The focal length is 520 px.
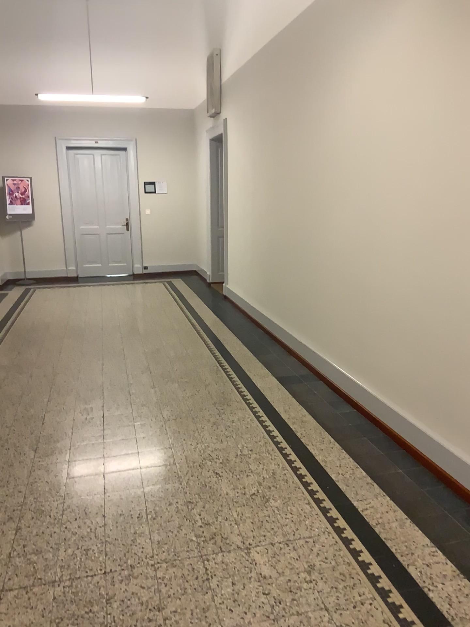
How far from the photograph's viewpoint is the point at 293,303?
4.97 meters

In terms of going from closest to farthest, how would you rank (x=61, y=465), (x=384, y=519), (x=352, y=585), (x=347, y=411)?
(x=352, y=585) < (x=384, y=519) < (x=61, y=465) < (x=347, y=411)

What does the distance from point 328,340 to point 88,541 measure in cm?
253

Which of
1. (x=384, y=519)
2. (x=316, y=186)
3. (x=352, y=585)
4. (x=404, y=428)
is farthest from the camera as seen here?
(x=316, y=186)

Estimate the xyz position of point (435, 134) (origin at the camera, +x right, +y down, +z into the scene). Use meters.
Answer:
(1.05, -0.90, 2.72)

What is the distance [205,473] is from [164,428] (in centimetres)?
62

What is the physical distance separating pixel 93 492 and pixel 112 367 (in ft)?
6.46

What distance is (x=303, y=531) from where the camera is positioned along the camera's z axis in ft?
7.79

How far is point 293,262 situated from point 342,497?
2.64m

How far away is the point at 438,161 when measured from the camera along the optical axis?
2713 millimetres

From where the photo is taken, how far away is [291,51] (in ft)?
15.3

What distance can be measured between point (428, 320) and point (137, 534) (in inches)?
73.9

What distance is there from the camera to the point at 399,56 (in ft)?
9.92

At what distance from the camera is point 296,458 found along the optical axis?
3031 millimetres

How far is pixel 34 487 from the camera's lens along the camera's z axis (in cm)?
274

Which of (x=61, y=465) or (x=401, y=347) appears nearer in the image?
(x=61, y=465)

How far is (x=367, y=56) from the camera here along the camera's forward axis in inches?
133

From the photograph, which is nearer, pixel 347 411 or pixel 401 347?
pixel 401 347

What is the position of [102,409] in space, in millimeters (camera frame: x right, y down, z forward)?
(-938, 732, 3721)

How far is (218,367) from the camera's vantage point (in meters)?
4.55

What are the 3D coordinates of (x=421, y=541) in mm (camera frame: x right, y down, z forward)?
(819, 1027, 2279)

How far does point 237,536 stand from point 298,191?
3158mm

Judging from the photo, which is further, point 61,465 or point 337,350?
point 337,350
